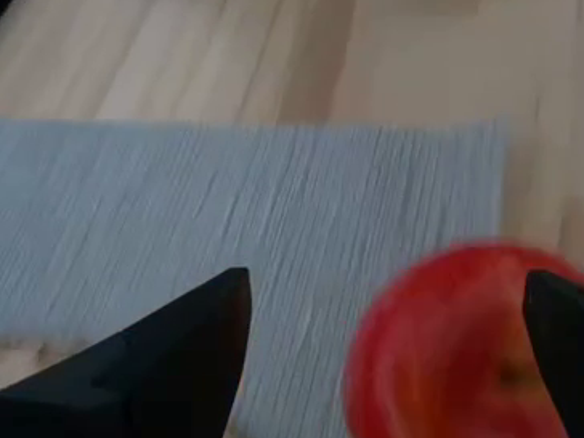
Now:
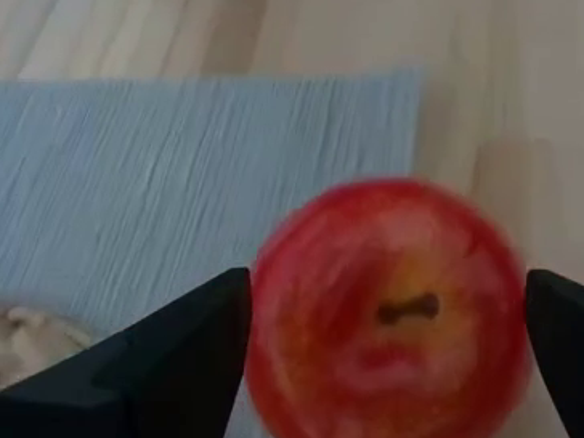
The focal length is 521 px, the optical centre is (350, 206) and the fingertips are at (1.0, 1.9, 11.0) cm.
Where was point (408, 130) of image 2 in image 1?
[492, 186]
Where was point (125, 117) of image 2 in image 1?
[202, 162]
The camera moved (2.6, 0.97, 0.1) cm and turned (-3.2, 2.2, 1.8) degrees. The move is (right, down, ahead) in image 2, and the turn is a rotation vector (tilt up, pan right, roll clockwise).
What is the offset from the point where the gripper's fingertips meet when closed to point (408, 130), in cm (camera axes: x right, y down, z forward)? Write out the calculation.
Same point in image 1: (492, 186)
Lens distortion: small
Without the rotation = (492, 186) rotated by (3.2, -2.2, -1.8) degrees = (470, 153)
Parallax in x = 470 - 408 = 62 px
Pixels from centre = 470 - 350 = 120 px
Depth = (focal length * move right - pixels from centre * move ahead) / parallax = (521 * 2.6 - 120 * 0.1) / 62 = (1354.6 - 12) / 62 = 1342.6 / 62 = 21.7 cm
Right of the camera = (x - centre x) * depth / focal length = (408 - 350) * 21.7 / 521 = 2.4 cm
Down from the camera = (y - centre y) * depth / focal length = (130 - 206) * 21.7 / 521 = -3.2 cm
From the fingertips = (right, down, depth) - fingertips = (2.4, -3.2, 21.7) - (1.0, 1.9, 11.0) = (1.4, -5.1, 10.7) cm
Would closing now pinch that exact spot? no
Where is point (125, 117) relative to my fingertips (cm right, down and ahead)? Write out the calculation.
Same point in image 1: (202, 162)
Lens distortion: small
Without the rotation = (202, 162) rotated by (3.2, -2.2, -1.8) degrees = (177, 137)
Parallax in x = 177 - 125 = 52 px
Pixels from centre = 177 - 350 = -173 px
Depth = (focal length * move right - pixels from centre * move ahead) / parallax = (521 * 2.6 - (-173) * 0.1) / 52 = (1354.6 - (-17.3)) / 52 = 1371.9 / 52 = 26.4 cm
Right of the camera = (x - centre x) * depth / focal length = (125 - 350) * 26.4 / 521 = -11.4 cm
Down from the camera = (y - centre y) * depth / focal length = (117 - 206) * 26.4 / 521 = -4.5 cm
From the fingertips = (right, down, depth) - fingertips = (-11.4, -4.5, 26.4) - (1.0, 1.9, 11.0) = (-12.4, -6.4, 15.4) cm
Would closing now pinch that exact spot? no
